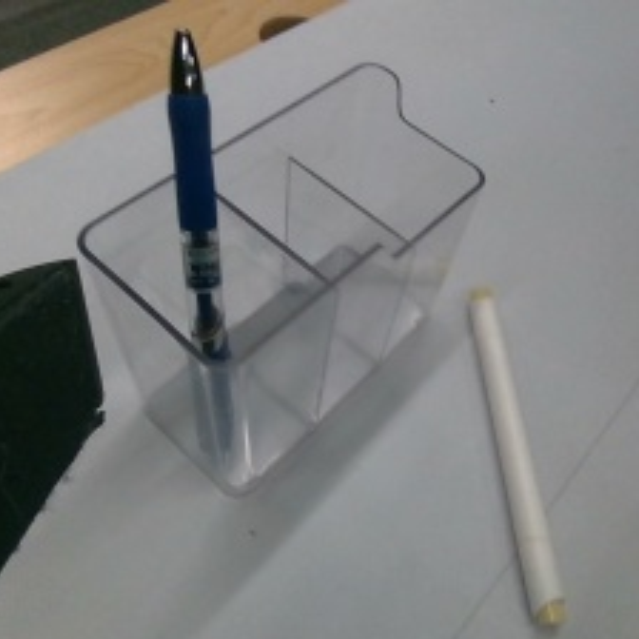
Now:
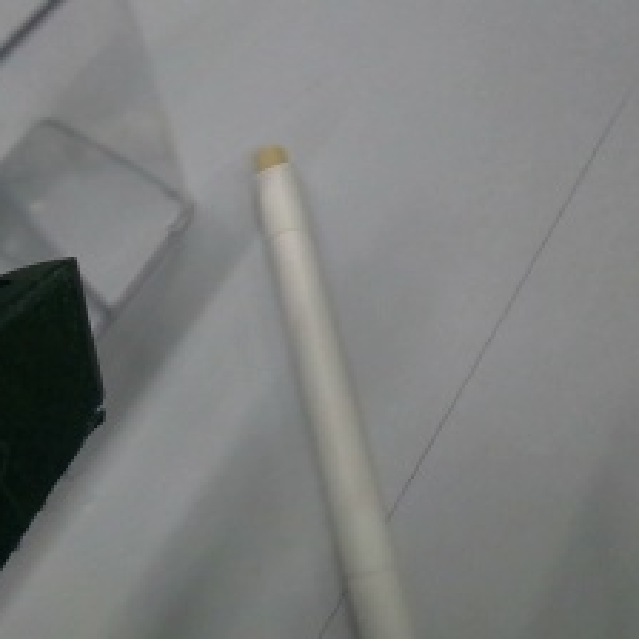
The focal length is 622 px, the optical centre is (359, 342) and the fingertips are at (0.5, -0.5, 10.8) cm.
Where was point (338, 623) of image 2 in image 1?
[507, 576]
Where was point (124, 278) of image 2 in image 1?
[385, 347]
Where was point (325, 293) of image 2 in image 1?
[511, 371]
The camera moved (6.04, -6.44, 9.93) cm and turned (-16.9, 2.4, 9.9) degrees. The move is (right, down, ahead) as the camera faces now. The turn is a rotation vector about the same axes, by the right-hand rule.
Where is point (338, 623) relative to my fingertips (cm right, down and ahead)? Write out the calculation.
In image 1: (507, 576)
Lens distortion: small
Corrected for the turn = (507, 576) rotated by (16.9, -2.4, -9.9) degrees = (492, 358)
Disparity in y = 358 - 623 = -265 px
Pixels from centre = 358 - 342 = 16 px
Depth = (focal length × move down - pixels from centre × move ahead) / disparity = (622 × (-6.44) - 16 × 9.93) / (-265) = (-4005.68 - 158.88) / (-265) = -4164.56 / (-265) = 15.7 cm
Right of the camera = (x - centre x) × depth / focal length = (338 - 359) × 15.7 / 622 = -0.5 cm
Down from the camera = (y - centre y) × depth / focal length = (623 - 342) × 15.7 / 622 = 7.1 cm
Offset = (right, down, depth) - fingertips = (-0.5, 7.1, 15.7) - (0.5, -0.5, 10.8) = (-1.0, 7.6, 4.9) cm
Between the fingers? no
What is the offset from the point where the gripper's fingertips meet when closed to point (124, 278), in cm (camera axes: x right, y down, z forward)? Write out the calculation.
In image 1: (385, 347)
Lens distortion: small
Corrected for the turn = (385, 347) rotated by (16.9, -2.4, -9.9) degrees = (344, 157)
Disparity in x = 344 - 124 = 220 px
Pixels from centre = 344 - 359 = -15 px
Depth = (focal length × move right - pixels from centre × move ahead) / disparity = (622 × 6.04 - (-15) × 9.93) / 220 = (3756.88 - (-148.95)) / 220 = 3905.83 / 220 = 17.8 cm
Right of the camera = (x - centre x) × depth / focal length = (124 - 359) × 17.8 / 622 = -6.7 cm
Down from the camera = (y - centre y) × depth / focal length = (278 - 342) × 17.8 / 622 = -1.8 cm
Offset = (right, down, depth) - fingertips = (-6.7, -1.8, 17.8) - (0.5, -0.5, 10.8) = (-7.2, -1.3, 7.0) cm
Between the fingers? no
